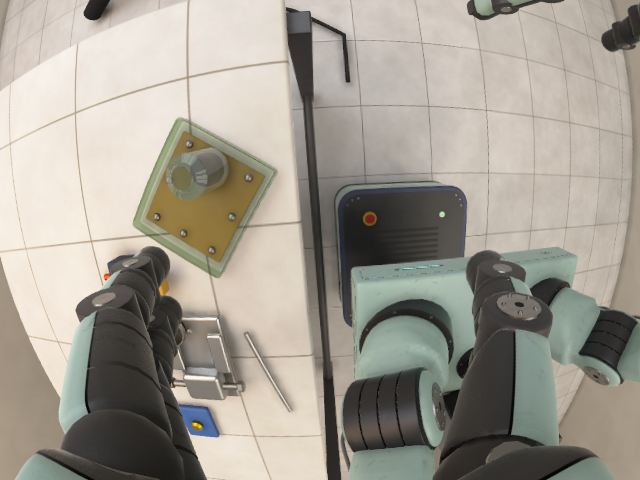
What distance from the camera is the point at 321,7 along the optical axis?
1.027 m

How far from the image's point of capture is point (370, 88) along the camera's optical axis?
1.134 m

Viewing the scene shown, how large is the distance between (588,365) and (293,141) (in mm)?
667

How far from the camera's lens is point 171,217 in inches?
19.73

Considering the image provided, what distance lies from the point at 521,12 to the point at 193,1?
160.4 centimetres

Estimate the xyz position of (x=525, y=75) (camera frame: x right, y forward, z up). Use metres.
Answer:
(1.027, 1.094, 0.822)

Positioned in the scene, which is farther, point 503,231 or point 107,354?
point 503,231

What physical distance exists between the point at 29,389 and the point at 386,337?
2482 mm

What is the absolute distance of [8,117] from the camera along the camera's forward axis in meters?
0.422

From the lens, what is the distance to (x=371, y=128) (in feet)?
3.875

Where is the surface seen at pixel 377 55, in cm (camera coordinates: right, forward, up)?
(24.4, 109.3, 78.3)

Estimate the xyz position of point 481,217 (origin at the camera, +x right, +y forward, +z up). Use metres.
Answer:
(0.772, 1.290, 0.108)

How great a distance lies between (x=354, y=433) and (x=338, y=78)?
121.6 centimetres

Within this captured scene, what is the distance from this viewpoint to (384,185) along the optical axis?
1.098 metres

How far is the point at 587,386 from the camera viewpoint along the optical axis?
1.595 meters

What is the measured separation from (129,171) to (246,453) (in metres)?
0.786

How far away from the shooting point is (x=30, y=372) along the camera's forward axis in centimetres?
127.7

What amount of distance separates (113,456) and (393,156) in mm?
1292

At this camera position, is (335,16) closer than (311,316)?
Yes

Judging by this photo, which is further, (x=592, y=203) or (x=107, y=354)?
(x=592, y=203)

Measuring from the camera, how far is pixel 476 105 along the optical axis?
114.8 centimetres

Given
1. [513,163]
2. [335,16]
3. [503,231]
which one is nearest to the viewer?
[335,16]

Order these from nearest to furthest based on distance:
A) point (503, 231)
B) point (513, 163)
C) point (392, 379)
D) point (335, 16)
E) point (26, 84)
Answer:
point (392, 379) → point (26, 84) → point (335, 16) → point (513, 163) → point (503, 231)
